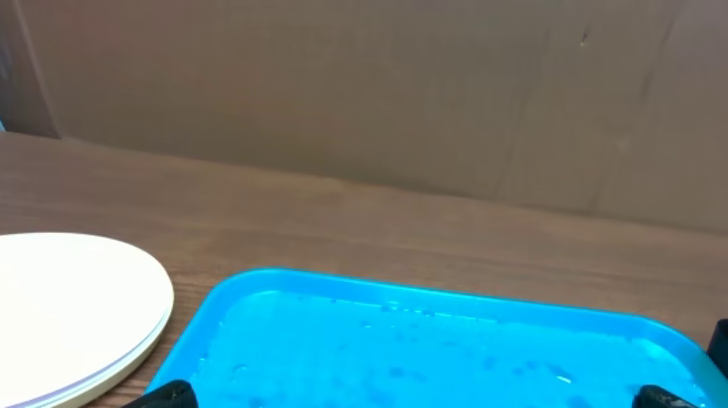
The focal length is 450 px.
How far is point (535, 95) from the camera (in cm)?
55.2
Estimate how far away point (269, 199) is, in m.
0.522
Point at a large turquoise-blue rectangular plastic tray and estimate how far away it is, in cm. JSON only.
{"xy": [380, 388], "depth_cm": 30.1}
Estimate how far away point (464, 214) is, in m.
0.575
